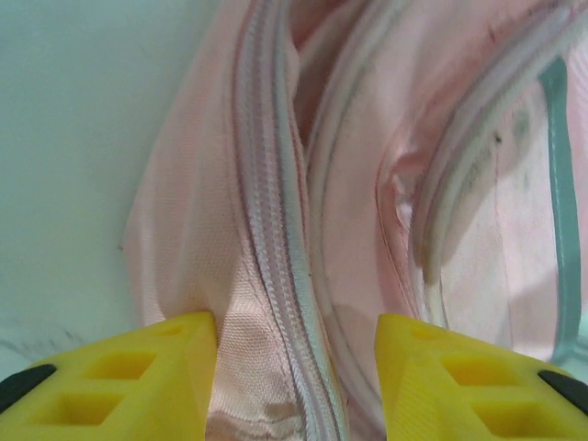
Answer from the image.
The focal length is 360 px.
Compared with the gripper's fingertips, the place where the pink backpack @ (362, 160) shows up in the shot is higher.
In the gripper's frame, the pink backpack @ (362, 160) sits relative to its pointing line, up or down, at 3 centimetres up.
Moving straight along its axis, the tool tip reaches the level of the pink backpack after 5 centimetres.
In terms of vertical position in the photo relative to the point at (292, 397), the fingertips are further up.
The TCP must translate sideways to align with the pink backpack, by 2 centimetres right.
